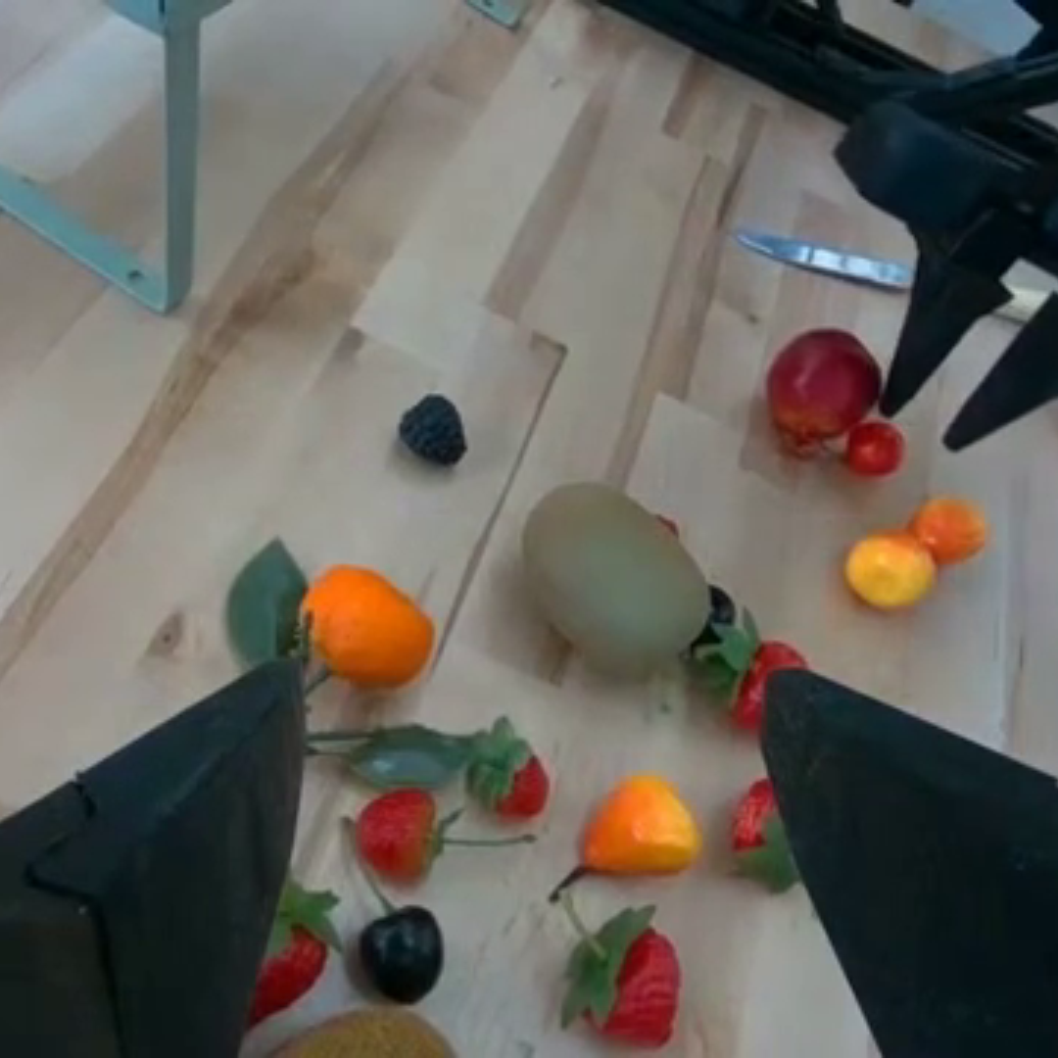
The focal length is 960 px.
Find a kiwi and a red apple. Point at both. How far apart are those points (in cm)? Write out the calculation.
Kiwi: at (615, 583), depth ≈ 31.7 cm
Red apple: at (827, 371), depth ≈ 40.2 cm
Gap in the image plane ≈ 13.5 cm
Depth gap = 40.2 − 31.7 = 8.5 cm
Total distance = √(gap in the image plane² + depth gap²) = √(13.5² + 8.5²) = 16.0 cm
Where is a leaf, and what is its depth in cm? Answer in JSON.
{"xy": [271, 583], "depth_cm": 32.1}
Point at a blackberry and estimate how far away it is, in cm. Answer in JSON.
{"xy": [433, 424], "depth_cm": 35.8}
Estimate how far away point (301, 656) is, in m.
0.31
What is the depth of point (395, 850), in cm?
27.9
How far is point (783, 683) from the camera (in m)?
0.10
